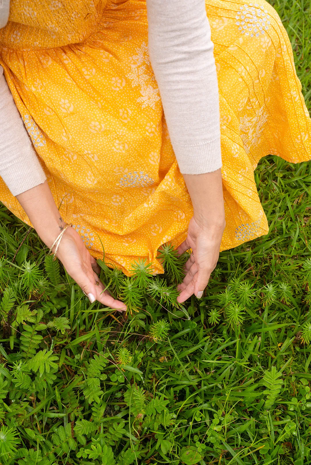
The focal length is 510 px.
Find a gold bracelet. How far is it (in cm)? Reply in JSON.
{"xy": [58, 240], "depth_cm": 84.0}
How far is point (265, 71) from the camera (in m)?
0.806
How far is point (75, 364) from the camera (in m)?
0.890
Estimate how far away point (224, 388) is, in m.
0.888
